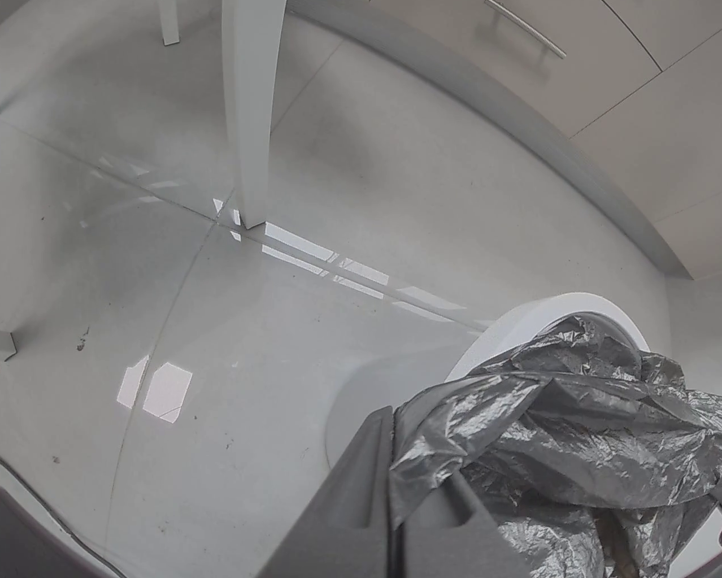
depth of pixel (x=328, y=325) The camera is separated from pixel (x=328, y=325) by 33.5 centimeters.
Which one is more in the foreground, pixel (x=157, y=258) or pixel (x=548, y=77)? Of pixel (x=157, y=258) and pixel (x=548, y=77), the shallower in depth is pixel (x=157, y=258).
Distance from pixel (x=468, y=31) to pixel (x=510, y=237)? Pixel (x=510, y=237) and pixel (x=468, y=31) sit about 35.7 centimeters from each other.
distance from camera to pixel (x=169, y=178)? The depth of pixel (x=169, y=178) is 30.6 centimeters.
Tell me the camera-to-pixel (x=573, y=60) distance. The range from the camera to pixel (x=573, y=60) is 30.7 centimeters.
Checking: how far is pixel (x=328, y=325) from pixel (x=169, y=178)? The 3D distance between pixel (x=328, y=325) and pixel (x=169, y=178) comes to 26.3 centimeters.
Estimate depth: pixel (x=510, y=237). Pixel (x=510, y=237) appears at a camera distance of 46.7 centimeters.
